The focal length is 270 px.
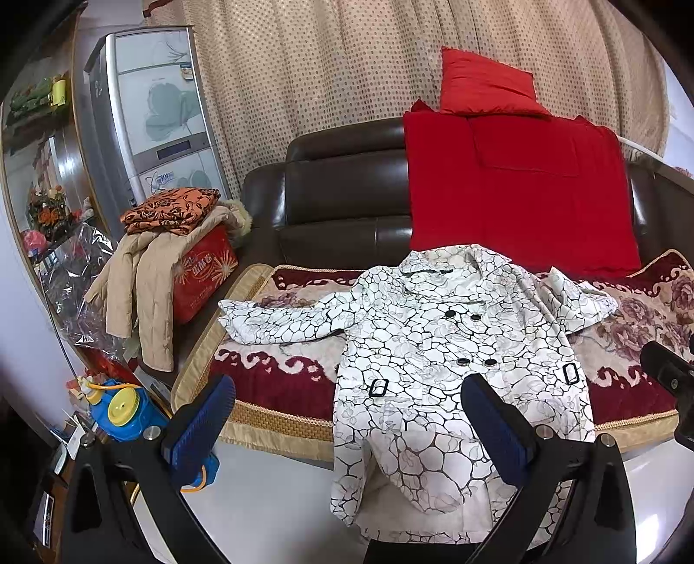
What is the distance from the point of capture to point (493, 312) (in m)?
0.530

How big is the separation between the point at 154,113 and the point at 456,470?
4.318 feet

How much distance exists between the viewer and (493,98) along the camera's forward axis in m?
0.626

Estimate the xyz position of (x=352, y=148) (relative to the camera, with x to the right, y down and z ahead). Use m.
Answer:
(0.022, -0.508, 0.815)

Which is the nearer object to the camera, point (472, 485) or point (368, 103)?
point (472, 485)

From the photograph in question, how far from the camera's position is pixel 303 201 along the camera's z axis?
891mm

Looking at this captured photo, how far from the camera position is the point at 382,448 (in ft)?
0.968

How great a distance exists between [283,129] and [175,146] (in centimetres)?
48.4

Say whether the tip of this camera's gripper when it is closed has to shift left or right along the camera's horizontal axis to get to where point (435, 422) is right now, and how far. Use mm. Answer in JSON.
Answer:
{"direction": "right", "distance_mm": 130}

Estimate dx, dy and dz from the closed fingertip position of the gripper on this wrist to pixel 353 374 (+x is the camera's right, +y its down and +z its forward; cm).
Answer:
(1.3, 10.5, 34.4)

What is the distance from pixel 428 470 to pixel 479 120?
38.19 inches

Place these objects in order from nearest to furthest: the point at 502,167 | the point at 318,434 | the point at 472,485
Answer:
the point at 472,485 → the point at 318,434 → the point at 502,167

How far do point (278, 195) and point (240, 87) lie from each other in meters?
0.593

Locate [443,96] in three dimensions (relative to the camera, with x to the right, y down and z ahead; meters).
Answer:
(0.356, -0.735, 0.729)

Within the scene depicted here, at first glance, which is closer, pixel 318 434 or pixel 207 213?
pixel 318 434

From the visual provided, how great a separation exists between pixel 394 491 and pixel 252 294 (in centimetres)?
66.1

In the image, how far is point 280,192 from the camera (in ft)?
3.079

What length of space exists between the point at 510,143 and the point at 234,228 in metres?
0.972

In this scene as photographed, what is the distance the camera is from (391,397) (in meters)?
0.403

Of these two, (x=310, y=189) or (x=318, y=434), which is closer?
(x=318, y=434)

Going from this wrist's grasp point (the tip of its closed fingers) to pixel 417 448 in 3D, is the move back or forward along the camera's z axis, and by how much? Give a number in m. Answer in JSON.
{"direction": "forward", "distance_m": 0.160}

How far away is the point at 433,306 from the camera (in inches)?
22.24

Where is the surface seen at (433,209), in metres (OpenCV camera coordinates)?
(0.259, -0.260, 0.733)

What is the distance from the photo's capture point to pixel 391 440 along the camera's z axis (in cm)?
30.2

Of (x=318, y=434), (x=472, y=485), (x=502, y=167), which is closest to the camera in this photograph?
(x=472, y=485)

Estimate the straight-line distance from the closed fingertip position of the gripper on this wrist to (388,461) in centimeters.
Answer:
23.6

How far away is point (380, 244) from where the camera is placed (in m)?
0.786
